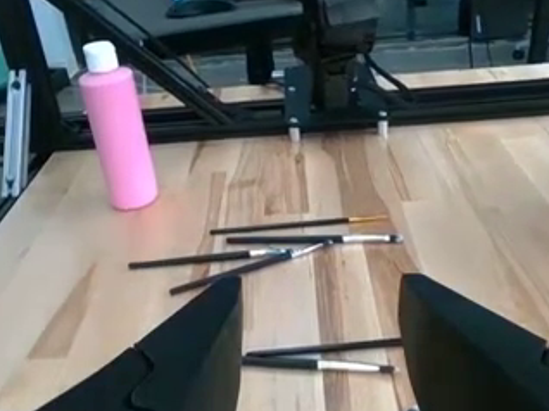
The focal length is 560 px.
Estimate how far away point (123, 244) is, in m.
0.517
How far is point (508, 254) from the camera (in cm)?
46.0
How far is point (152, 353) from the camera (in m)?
0.071
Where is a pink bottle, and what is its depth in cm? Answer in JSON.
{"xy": [111, 95], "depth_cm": 50.6}
